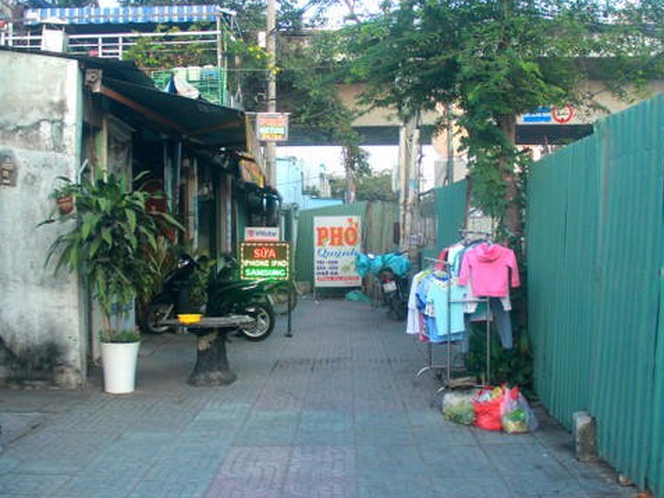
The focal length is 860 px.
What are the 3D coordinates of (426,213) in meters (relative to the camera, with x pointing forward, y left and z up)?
(17.51, -1.94, 0.72)

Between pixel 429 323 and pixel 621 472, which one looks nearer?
pixel 621 472

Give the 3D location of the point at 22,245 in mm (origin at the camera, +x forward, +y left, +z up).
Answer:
(9295, 3303, 36)

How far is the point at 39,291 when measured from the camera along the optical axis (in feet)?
30.5

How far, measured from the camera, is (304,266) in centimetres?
2483

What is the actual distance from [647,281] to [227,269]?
8080 millimetres

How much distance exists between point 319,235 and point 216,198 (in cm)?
321

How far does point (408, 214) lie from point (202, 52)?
21.0 ft

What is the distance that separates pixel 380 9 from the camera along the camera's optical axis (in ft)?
32.3

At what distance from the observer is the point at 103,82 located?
32.1 ft

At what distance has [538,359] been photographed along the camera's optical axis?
850 cm

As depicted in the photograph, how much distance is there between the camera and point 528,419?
7.55 metres

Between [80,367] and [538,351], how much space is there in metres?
4.86

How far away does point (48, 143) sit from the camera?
923 cm

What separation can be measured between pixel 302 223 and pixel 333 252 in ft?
9.73

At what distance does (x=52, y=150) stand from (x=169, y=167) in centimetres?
564

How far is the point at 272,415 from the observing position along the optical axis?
27.3ft

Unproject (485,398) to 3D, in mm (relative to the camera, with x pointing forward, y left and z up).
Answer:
(7789, -1398, -1366)

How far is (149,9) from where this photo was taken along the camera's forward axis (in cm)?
1853

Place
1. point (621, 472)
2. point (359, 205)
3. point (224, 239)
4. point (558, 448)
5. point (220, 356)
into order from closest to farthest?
point (621, 472) < point (558, 448) < point (220, 356) < point (224, 239) < point (359, 205)

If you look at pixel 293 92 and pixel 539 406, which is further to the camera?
pixel 293 92

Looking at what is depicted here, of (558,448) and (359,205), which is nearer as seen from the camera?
(558,448)

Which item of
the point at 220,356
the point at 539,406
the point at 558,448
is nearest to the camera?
the point at 558,448
